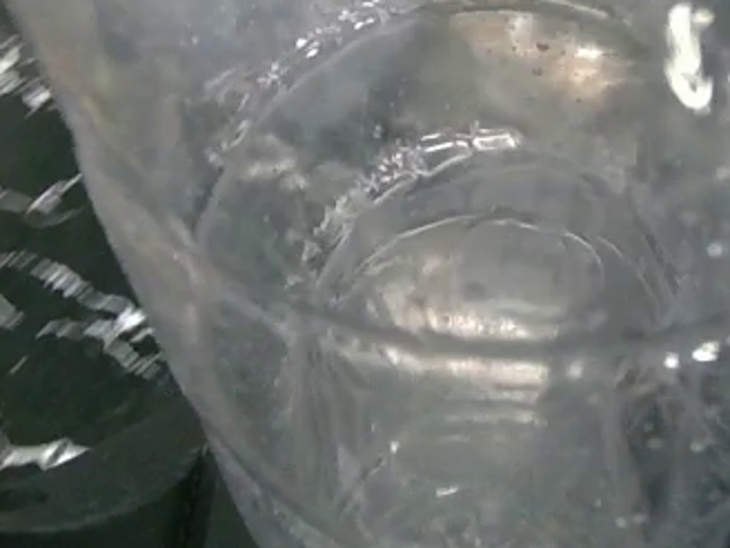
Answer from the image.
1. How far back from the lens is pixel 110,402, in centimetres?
41.7 centimetres
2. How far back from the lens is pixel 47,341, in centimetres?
41.9 centimetres
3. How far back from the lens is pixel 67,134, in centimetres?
43.4 centimetres
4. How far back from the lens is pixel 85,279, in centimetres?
42.4 centimetres
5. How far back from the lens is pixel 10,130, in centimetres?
43.2 centimetres
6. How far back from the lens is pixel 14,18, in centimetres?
44.0 centimetres
